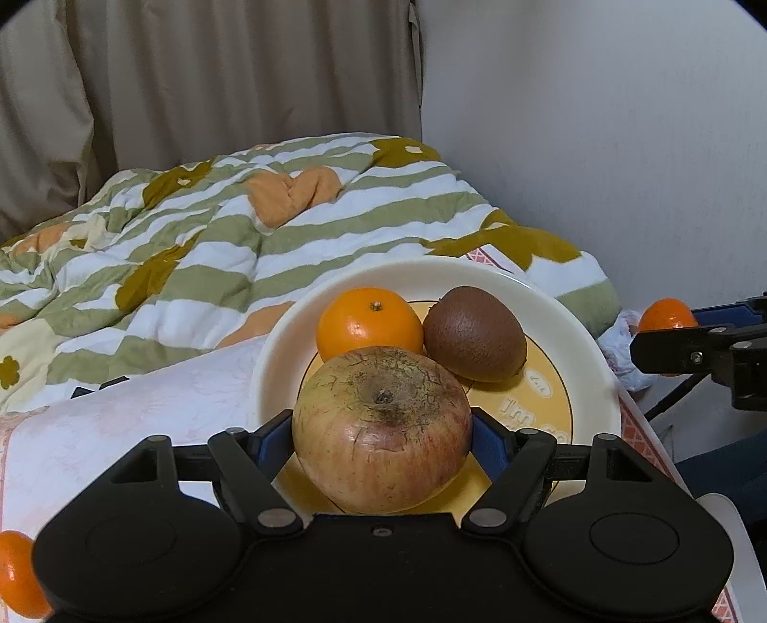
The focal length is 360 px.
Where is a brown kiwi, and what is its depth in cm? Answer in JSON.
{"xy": [475, 333], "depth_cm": 19.3}
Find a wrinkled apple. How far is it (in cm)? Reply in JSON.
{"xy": [381, 427], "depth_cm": 11.6}
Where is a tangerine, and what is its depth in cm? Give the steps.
Position in the image: (369, 322)
Edge pixels: (317, 326), (419, 319)
Size in pixels = √((419 − 317)² + (326 − 319)²) = 102 px
Physical size ≈ 5.6 cm
Distance = focal length × physical size / size in pixels = 360 × 5.6 / 102 = 19.8 cm
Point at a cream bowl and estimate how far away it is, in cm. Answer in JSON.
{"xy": [595, 364], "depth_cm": 18.8}
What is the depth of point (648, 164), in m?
0.45
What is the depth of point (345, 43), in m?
0.92
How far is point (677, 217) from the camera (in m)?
0.43
